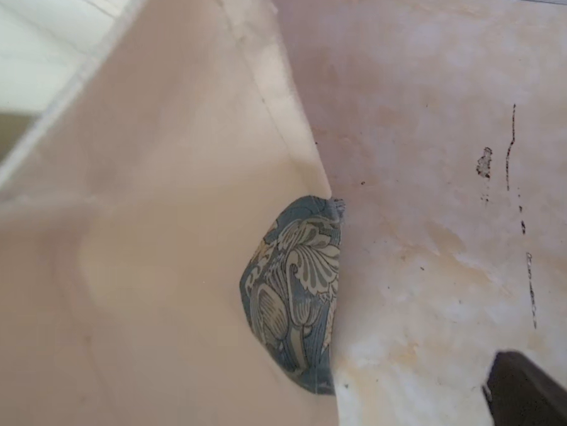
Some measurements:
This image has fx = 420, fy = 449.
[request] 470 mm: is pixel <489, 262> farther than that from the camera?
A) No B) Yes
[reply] A
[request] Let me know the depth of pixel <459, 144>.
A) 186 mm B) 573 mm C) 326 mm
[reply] C
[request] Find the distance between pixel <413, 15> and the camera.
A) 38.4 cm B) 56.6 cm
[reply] A
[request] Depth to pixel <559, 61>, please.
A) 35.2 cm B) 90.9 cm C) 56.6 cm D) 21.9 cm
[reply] A
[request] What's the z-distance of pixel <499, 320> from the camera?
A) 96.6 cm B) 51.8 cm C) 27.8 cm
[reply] C
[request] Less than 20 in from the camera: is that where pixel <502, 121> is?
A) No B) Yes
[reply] B
